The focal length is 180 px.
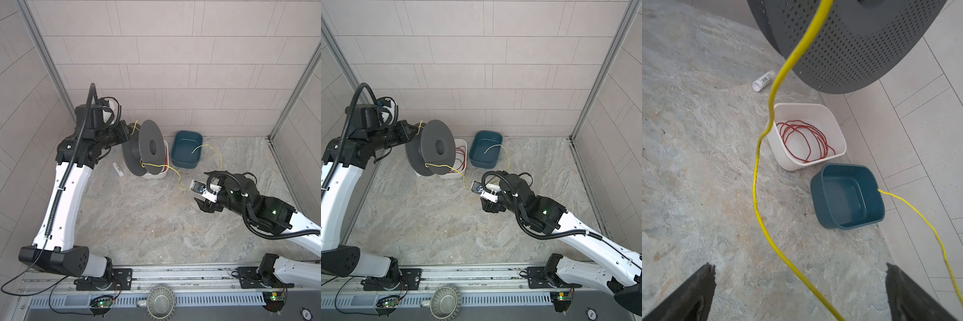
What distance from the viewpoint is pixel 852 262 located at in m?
0.48

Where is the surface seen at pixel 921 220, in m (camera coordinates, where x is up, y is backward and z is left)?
(-0.171, -0.543, -0.358)

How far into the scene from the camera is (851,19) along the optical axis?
165 mm

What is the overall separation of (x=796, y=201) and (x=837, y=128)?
0.27 m

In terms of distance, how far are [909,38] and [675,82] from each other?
1.396 ft

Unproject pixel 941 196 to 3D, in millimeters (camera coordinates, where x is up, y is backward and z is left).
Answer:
(-96, -503, -384)

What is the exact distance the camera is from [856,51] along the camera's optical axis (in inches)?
7.33

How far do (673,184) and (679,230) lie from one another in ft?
0.25

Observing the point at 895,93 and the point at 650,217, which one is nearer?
the point at 650,217

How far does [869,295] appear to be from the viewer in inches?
18.55

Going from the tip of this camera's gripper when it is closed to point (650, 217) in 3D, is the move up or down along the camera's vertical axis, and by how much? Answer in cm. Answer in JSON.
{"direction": "down", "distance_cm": 2.7}

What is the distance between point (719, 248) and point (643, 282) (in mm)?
105

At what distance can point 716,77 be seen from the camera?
1.501 ft

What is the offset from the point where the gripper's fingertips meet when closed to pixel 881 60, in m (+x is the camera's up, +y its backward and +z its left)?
(0.157, -0.115, -0.089)

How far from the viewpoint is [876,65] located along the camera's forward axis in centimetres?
20.7

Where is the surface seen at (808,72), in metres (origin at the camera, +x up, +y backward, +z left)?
(0.078, -0.178, -0.005)

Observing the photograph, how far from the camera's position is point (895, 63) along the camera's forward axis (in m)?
0.22

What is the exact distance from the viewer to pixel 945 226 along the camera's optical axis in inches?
19.80

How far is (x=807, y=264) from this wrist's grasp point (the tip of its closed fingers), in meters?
0.35

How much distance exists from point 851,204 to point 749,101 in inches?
16.23

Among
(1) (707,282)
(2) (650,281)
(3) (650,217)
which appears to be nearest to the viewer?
(1) (707,282)

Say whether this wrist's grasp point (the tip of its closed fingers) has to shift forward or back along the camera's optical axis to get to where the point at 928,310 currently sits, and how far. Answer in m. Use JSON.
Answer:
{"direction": "back", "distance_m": 0.032}

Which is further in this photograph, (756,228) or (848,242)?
(848,242)

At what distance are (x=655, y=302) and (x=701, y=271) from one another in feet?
0.85

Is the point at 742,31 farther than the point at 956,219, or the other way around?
the point at 742,31

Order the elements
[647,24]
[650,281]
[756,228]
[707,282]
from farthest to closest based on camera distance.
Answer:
[647,24]
[756,228]
[650,281]
[707,282]

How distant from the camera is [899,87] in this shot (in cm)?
54.9
